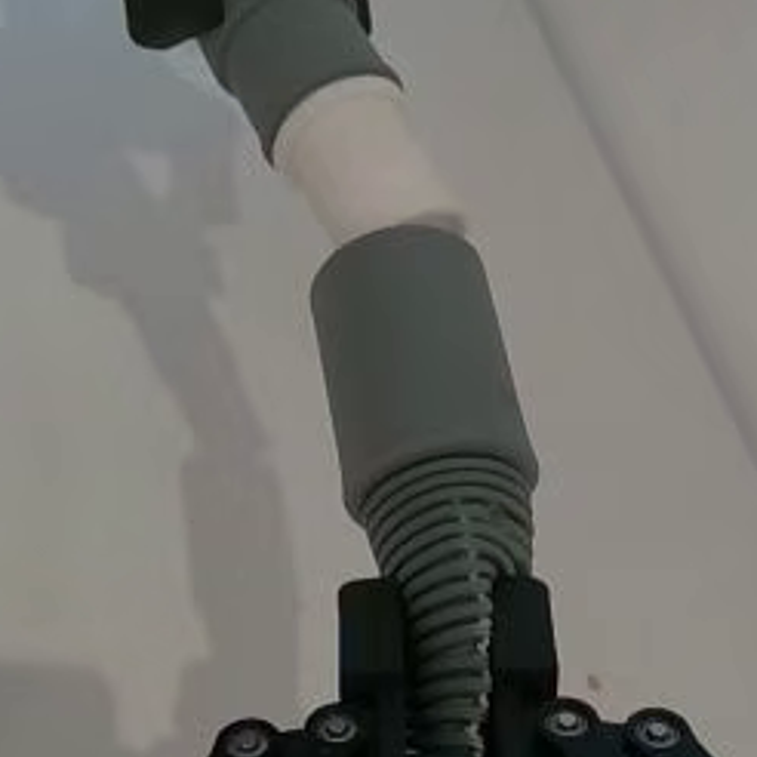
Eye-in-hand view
the sleeve width, estimated - 0.020m.
estimated depth of the sleeve - 0.189m.
